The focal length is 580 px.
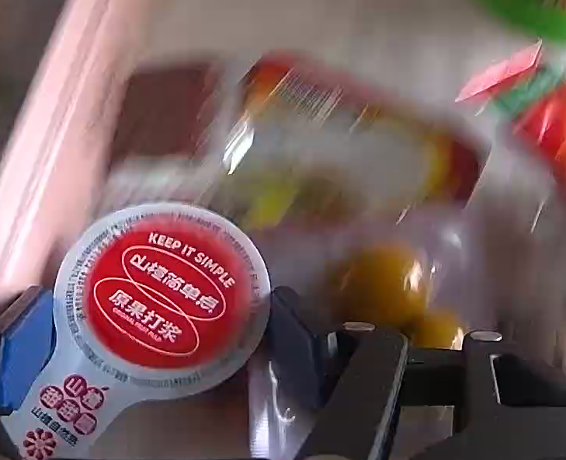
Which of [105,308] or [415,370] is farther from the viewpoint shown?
[105,308]

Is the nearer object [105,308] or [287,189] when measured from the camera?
[105,308]

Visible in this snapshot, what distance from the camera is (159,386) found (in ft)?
0.39

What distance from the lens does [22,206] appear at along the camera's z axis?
0.487ft

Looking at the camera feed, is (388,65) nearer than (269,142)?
No

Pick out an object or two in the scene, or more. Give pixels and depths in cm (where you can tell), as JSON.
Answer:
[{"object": "small round snack cup", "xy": [163, 298]}, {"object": "shallow pink box", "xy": [72, 42], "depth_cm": 16.8}, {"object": "pale table", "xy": [306, 10], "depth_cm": 26.1}]

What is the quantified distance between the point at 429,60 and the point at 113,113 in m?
0.14

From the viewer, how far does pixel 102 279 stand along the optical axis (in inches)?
4.91

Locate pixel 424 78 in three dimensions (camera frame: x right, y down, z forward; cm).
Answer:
(6.4, -6.4, 24.3)

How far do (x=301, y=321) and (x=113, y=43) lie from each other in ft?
0.48

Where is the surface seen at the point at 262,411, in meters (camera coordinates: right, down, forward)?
(-0.004, 0.047, 0.147)

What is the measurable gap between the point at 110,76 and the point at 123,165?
3.5cm

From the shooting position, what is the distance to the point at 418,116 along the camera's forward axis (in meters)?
0.21

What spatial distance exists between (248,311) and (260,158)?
85mm

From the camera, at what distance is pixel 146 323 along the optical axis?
123mm

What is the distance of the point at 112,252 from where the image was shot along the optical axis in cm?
12.8

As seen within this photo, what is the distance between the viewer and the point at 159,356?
0.398 ft

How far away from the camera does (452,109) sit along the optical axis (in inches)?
9.24
